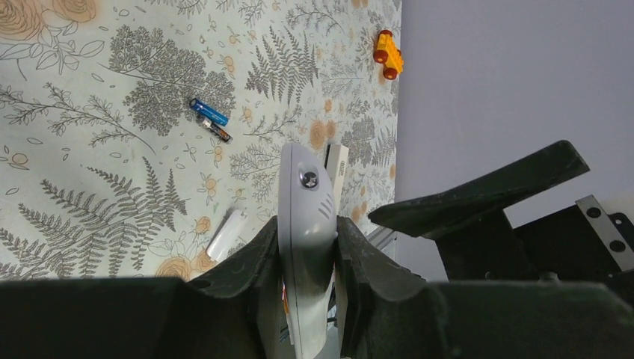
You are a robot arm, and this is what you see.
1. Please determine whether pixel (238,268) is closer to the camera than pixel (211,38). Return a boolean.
true
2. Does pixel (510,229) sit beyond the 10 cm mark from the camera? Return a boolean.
true
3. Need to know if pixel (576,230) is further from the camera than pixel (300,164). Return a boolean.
true
